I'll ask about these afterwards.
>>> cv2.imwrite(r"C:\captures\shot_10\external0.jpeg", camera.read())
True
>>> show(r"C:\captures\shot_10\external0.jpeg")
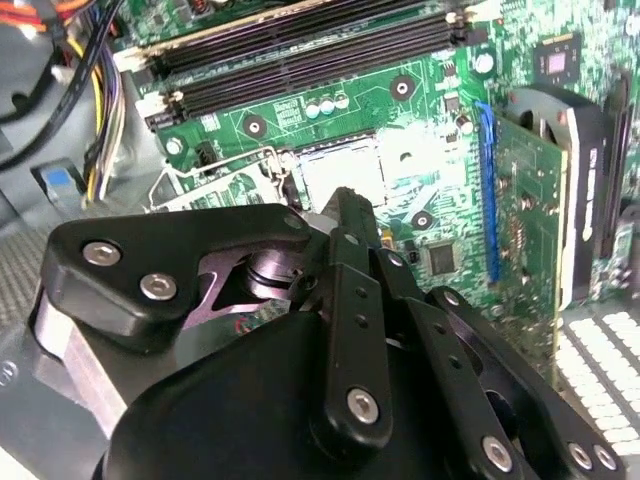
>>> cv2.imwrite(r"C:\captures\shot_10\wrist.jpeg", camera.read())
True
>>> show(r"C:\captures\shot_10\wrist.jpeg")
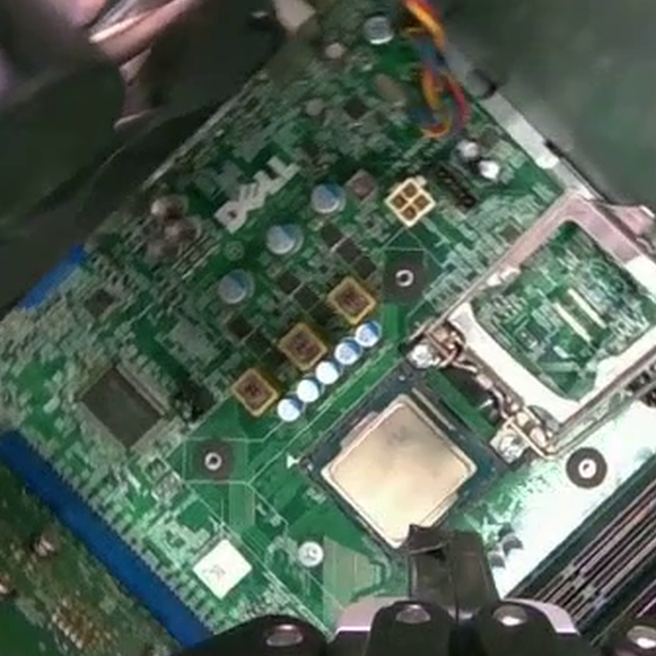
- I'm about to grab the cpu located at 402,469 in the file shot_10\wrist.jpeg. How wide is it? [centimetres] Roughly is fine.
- 4 cm or so.
